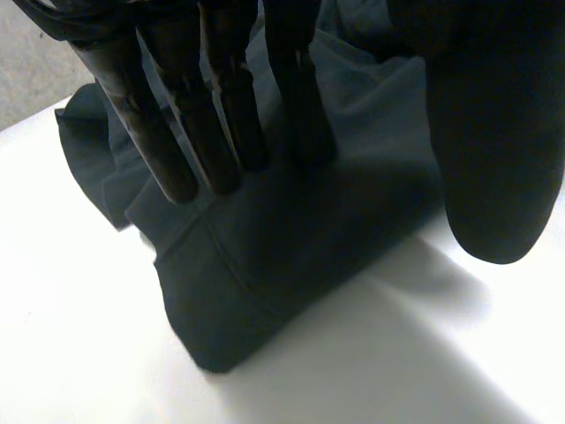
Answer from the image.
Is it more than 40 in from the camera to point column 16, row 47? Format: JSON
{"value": false}
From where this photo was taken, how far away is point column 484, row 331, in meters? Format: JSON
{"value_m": 0.160}
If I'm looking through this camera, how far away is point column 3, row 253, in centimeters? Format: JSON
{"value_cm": 24.6}
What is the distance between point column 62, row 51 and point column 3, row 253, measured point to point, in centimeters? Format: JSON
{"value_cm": 51.8}
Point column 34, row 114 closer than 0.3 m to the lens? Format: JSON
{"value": false}
